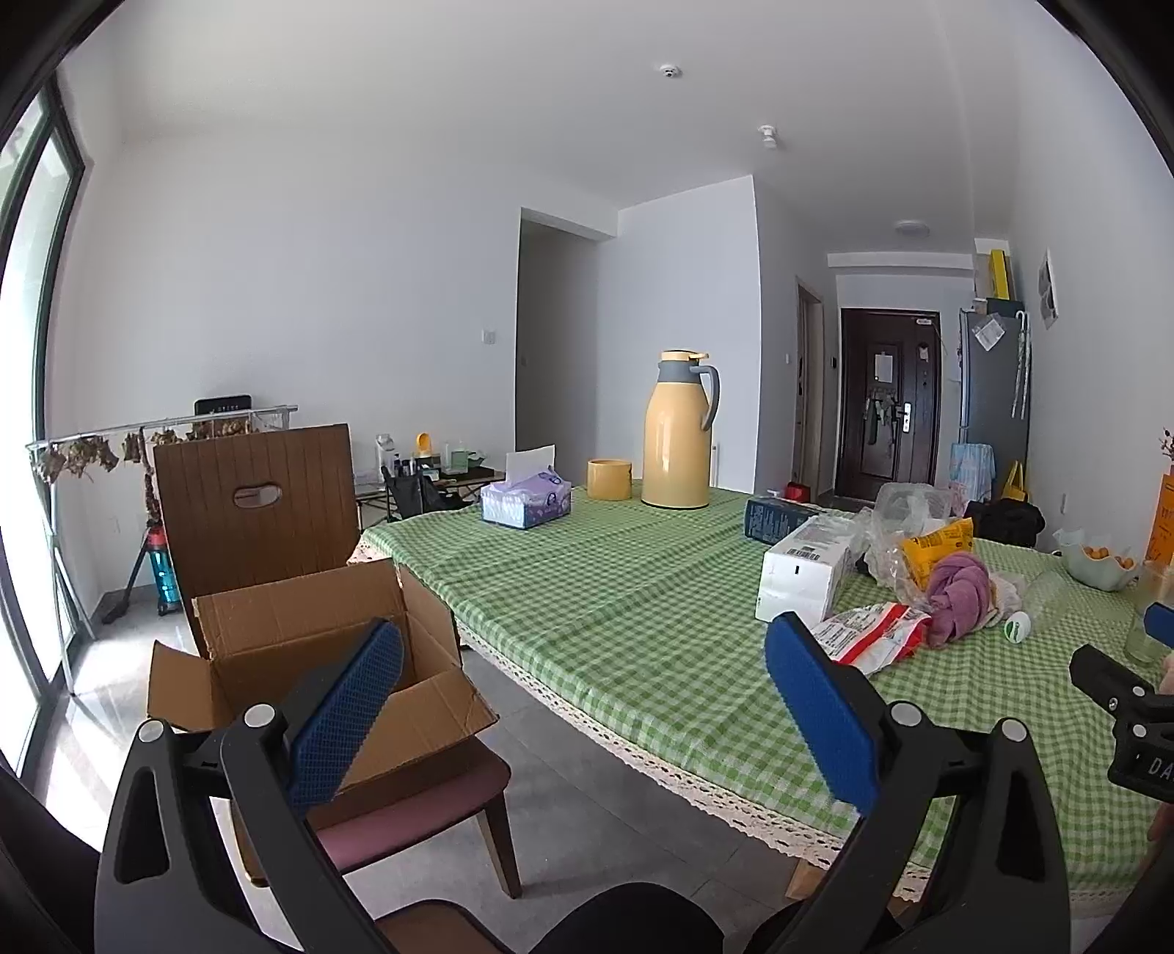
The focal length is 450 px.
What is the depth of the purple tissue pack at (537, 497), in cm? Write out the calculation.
Actual size ≈ 15.8 cm
Opposite edges: (482, 513), (570, 489)
Size in pixels = √((570 - 482)² + (513 - 489)²) = 91 px
Distance from the camera = focal length · actual size / size in pixels = 450 · 15.8 / 91 = 78.1 cm
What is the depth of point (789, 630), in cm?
9.9
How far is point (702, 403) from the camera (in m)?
0.838
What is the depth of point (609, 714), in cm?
30.2
